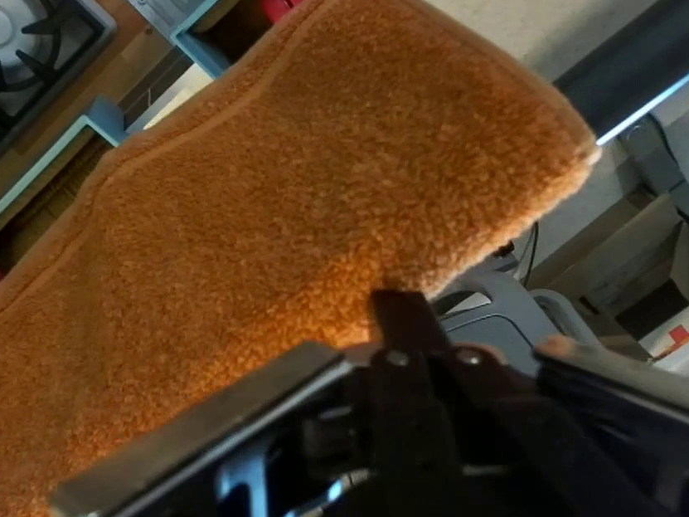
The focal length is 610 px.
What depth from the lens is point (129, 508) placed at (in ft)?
0.270

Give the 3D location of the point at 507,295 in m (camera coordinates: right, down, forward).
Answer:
(0.278, 0.065, 1.064)

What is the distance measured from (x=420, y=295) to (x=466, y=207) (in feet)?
0.089

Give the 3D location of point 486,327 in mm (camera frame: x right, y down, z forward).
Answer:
(235, 115, 1025)

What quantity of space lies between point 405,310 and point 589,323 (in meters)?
1.602

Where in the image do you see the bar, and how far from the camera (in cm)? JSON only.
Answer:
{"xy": [682, 52], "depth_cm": 16.5}

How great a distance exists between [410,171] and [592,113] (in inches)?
1.99

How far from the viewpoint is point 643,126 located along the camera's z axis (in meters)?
1.529

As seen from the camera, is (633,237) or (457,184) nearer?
(457,184)

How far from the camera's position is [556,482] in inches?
3.41

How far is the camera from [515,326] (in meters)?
1.016

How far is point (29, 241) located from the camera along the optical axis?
0.548 metres

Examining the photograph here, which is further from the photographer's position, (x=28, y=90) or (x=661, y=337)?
(x=661, y=337)

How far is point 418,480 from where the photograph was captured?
84mm

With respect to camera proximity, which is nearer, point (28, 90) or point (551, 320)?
point (28, 90)

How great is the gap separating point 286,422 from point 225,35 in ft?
1.444

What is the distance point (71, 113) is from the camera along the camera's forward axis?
595 mm

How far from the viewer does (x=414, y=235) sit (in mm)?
174

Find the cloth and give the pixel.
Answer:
(243, 190)
